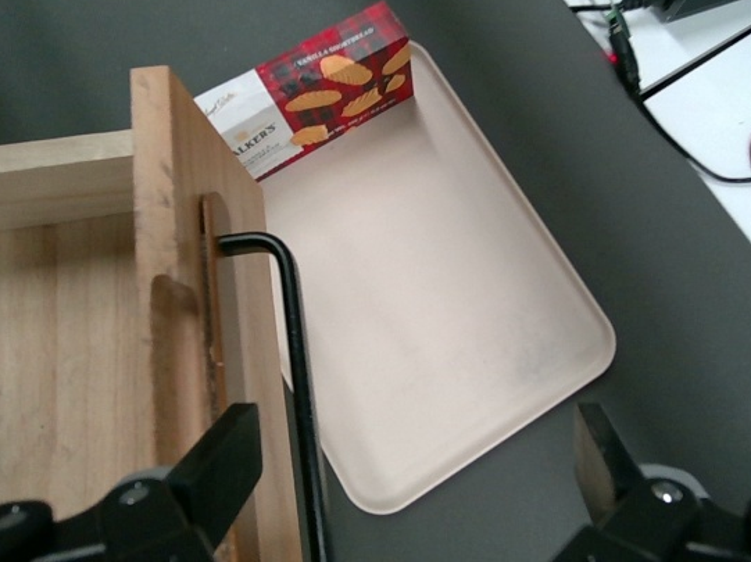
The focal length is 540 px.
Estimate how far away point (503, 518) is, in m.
0.449
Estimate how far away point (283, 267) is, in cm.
20.7
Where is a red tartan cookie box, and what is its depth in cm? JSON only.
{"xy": [328, 77], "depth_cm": 43.1}
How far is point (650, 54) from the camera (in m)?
0.571
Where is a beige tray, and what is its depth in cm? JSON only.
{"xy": [451, 311], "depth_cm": 48.9}
